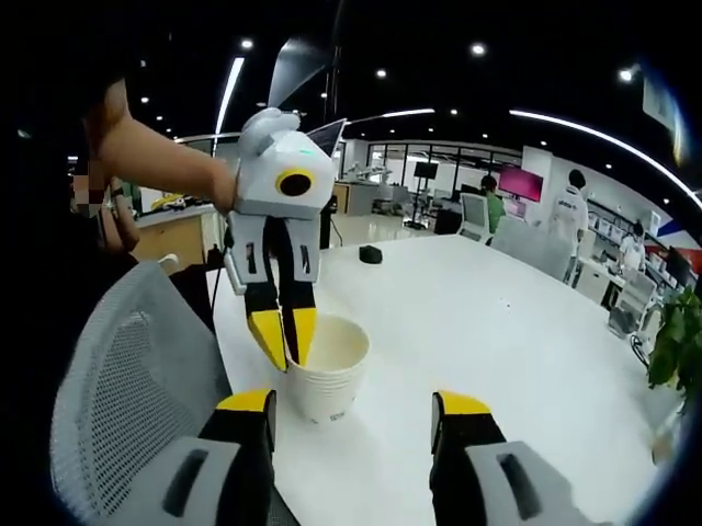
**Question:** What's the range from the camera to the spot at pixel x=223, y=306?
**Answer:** 39.7 cm, roughly.

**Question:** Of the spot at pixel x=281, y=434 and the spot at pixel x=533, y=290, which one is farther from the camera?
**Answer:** The spot at pixel x=533, y=290 is further.

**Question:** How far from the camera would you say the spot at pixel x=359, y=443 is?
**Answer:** Around 20.2 cm.

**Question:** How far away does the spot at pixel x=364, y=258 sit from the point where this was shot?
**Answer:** Maybe 64.9 cm.

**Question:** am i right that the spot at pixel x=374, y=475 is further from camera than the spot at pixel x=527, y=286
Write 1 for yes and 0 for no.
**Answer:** 0

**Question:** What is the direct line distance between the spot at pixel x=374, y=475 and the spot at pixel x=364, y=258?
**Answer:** Just about 54.6 cm.

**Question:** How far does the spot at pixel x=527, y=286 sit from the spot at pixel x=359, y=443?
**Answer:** That's roughly 75.9 cm.

